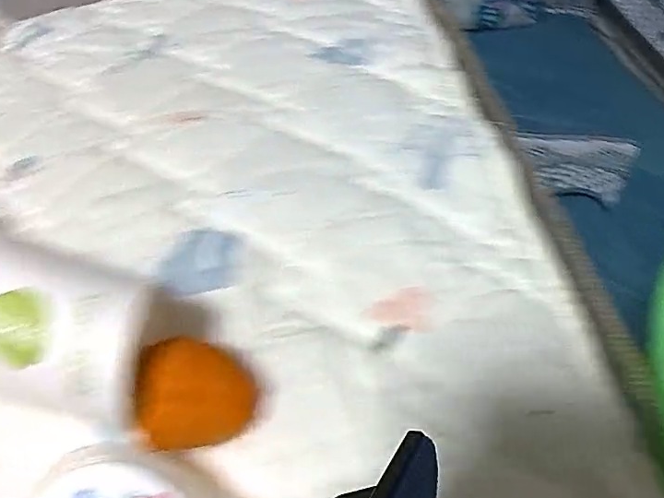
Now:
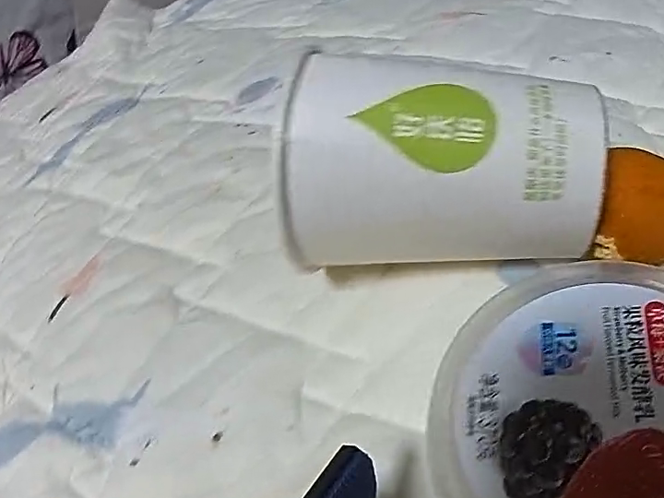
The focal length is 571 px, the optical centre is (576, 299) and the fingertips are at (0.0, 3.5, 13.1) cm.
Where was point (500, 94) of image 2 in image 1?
[56, 306]
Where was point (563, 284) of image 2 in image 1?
[109, 458]
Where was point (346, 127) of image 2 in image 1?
out of view
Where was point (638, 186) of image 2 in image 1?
[168, 388]
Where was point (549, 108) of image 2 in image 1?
[89, 322]
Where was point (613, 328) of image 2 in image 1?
out of view
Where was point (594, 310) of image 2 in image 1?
[118, 488]
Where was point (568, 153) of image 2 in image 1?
[101, 362]
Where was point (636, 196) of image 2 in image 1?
[164, 398]
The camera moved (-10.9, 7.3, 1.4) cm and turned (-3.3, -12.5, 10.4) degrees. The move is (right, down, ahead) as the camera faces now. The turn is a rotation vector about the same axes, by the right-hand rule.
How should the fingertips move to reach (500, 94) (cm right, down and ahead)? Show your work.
Same point in image 1: (56, 306)
Lens distortion: too large to triangulate
Estimated depth ≈ 13.8 cm
Right of the camera ≈ -1.9 cm
Down from the camera ≈ -5.2 cm
From the fingertips = (right, down, depth) − fingertips = (-1.9, -5.2, 13.8) − (0.0, 3.5, 13.1) = (-1.9, -8.7, 0.7) cm
Would the fingertips close on that exact spot? no
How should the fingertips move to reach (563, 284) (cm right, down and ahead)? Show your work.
Same point in image 1: (109, 458)
Lens distortion: too large to triangulate
Estimated depth ≈ 15.3 cm
Right of the camera = (x − centre x) × depth / focal length = (563 − 576) × 15.3 / 571 = -0.3 cm
Down from the camera = (y − centre y) × depth / focal length = (284 − 299) × 15.3 / 571 = -0.4 cm
From the fingertips = (right, down, depth) − fingertips = (-0.3, -0.4, 15.3) − (0.0, 3.5, 13.1) = (-0.3, -3.9, 2.2) cm
Would the fingertips close on that exact spot? no
